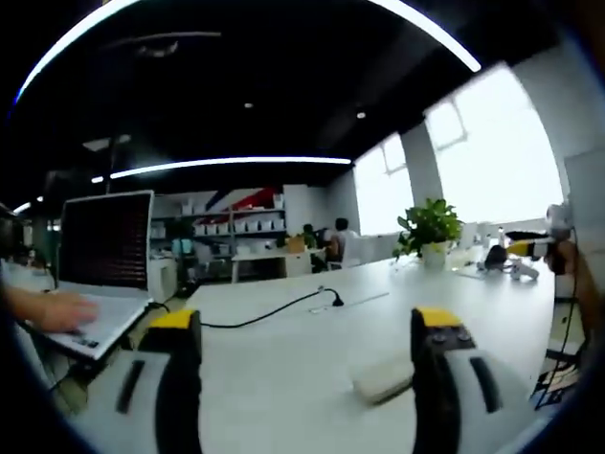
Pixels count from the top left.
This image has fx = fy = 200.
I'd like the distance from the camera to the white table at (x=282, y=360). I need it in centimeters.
31.5 cm
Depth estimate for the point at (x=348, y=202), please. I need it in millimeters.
4925 mm
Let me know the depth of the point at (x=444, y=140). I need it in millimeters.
2091 mm
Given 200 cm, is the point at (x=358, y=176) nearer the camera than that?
no
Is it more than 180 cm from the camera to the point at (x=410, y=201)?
yes
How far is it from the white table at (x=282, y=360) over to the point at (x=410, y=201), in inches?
131.4 in
